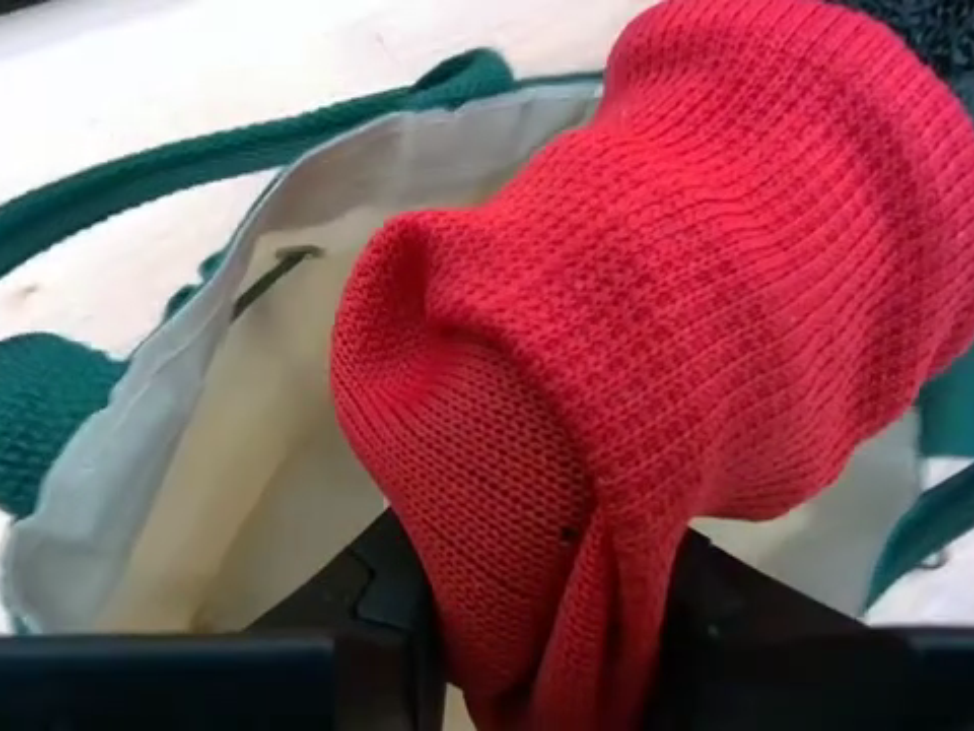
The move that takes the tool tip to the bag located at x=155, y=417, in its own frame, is 5cm to the left, 2cm up and 1cm back.
